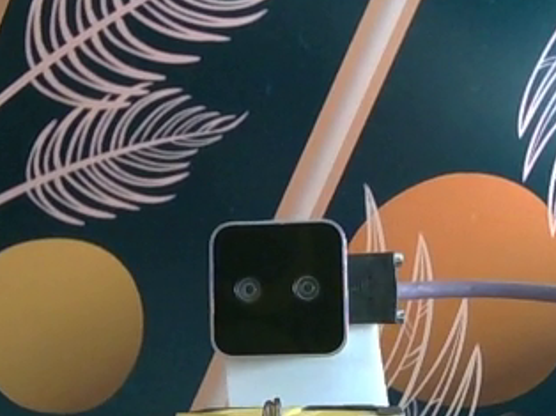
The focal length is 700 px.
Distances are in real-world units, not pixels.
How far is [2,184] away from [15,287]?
0.100m

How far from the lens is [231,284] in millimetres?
218

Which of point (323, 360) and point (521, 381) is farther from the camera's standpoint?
point (521, 381)

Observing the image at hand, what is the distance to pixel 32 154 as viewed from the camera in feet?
2.229

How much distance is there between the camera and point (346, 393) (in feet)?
0.695

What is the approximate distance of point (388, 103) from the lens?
0.654m

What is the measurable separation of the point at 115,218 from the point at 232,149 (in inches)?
5.16

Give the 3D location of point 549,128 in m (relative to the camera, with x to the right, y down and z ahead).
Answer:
(0.253, -0.074, 0.646)

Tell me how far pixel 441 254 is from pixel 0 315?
1.425 ft

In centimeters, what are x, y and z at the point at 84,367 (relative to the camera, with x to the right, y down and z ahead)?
(-19.1, 15.8, 69.1)

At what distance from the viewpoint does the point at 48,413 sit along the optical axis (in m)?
0.696

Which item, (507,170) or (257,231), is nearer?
(257,231)

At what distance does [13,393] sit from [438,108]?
0.500 metres

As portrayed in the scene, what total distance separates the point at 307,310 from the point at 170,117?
48.0 cm

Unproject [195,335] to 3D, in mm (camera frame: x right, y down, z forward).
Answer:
(-80, 125, 683)

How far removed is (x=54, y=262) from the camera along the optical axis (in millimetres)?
686

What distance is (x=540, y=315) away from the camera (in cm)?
65.9

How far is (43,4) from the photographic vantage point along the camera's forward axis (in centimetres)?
66.8

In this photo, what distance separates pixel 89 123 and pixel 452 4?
35.5cm

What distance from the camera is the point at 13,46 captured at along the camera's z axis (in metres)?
0.673
